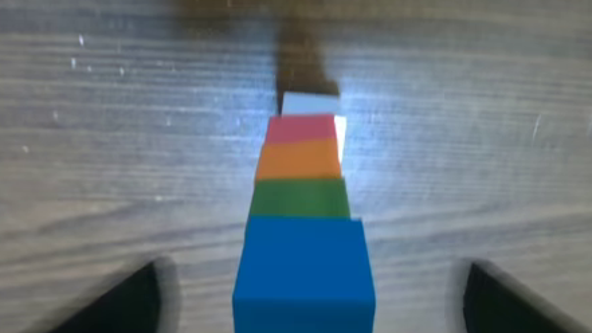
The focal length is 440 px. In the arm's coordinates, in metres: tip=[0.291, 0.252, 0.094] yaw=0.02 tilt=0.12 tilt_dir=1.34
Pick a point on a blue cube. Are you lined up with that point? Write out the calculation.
Blue cube: pixel (305, 289)
Where the gripper would land: (314, 280)
Error right in the picture ≈ -0.003 m
Error up in the picture ≈ 0.008 m (measured parallel to the ground, though from here the point appears below the landing spot)
Picture right, in the arm's axes = (cos(yaw), sin(yaw)) = (cos(0.02), sin(0.02)) = (1.000, 0.020)
Picture up, in the arm's axes = (-sin(yaw), cos(yaw)) = (-0.020, 1.000)
Move = error right · picture right + error up · picture up = -0.003 · (1.000, 0.020) + 0.008 · (-0.020, 1.000) = (-0.003, 0.008) m
New position = tip + move = (0.291, 0.252) + (-0.003, 0.008) = (0.288, 0.260) m
Length of the move = √((-0.003)² + 0.008²) = 0.009 m
Lined up (within 0.02 m)? 0.009 < 0.02, so yes
